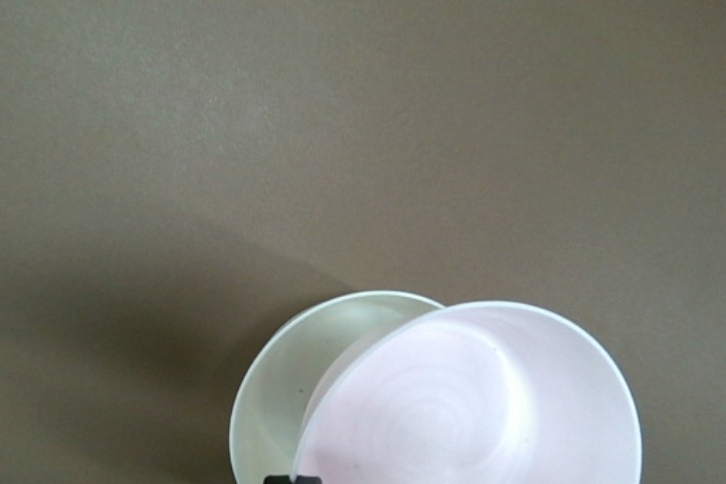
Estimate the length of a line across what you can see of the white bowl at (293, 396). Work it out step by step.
Actual span ≈ 10.2 cm
Opposite edges: (231, 460), (384, 290)
Apparent span = √((384 − 231)² + (460 − 290)²) = 229 px
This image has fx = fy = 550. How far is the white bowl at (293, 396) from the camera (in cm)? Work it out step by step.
Distance from the camera = focal length × actual span ÷ apparent span = 550 × 10.2 ÷ 229 = 24.5 cm
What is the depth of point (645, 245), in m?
0.291
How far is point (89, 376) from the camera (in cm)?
24.2
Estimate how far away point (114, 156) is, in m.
0.228
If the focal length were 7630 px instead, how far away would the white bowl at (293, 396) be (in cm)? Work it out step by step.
Distance from the camera = focal length × actual span ÷ apparent span = 7630 × 10.2 ÷ 229 = 339.9 cm
